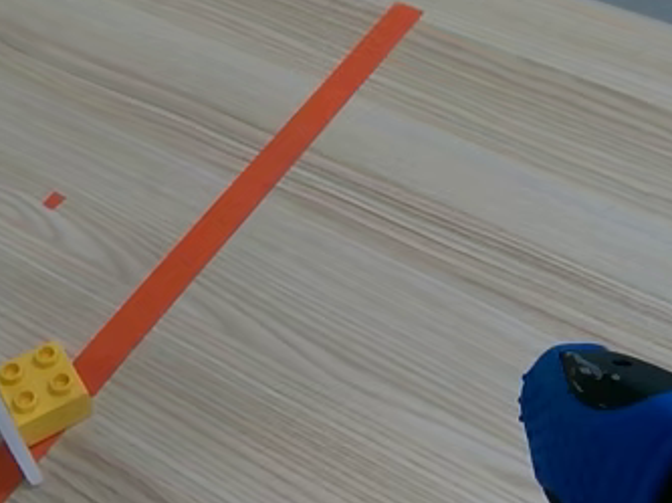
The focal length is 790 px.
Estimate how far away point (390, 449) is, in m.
0.33
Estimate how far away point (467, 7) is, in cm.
48.2
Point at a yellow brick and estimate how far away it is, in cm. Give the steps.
Location: (43, 390)
Endpoints: (24, 357), (63, 429)
Span in the image = √((63 - 24)² + (429 - 357)²) = 82 px
Actual span ≈ 3.5 cm
Distance = focal length × actual span / span in the image = 790 × 3.5 / 82 = 33.7 cm
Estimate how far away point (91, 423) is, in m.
0.34
